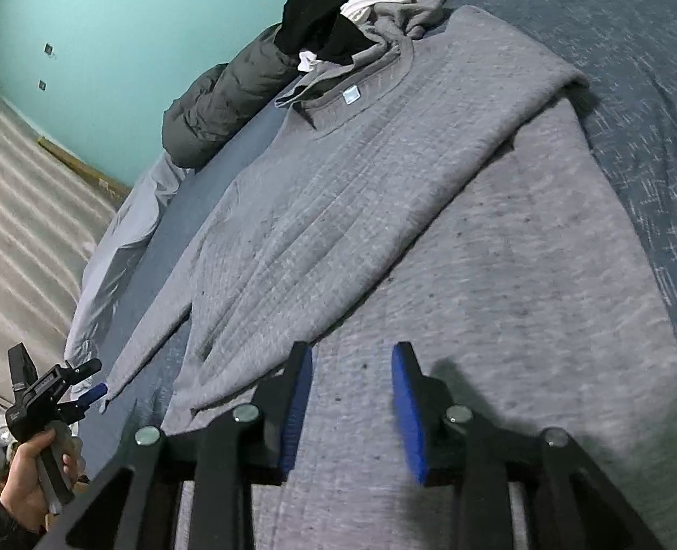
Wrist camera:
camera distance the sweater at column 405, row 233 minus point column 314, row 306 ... -33 mm
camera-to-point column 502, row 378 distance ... 115 mm
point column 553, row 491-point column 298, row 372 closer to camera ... point column 553, row 491
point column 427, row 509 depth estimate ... 106 mm
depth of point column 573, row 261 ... 116 mm
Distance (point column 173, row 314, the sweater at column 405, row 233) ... 390 mm
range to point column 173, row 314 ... 443 mm
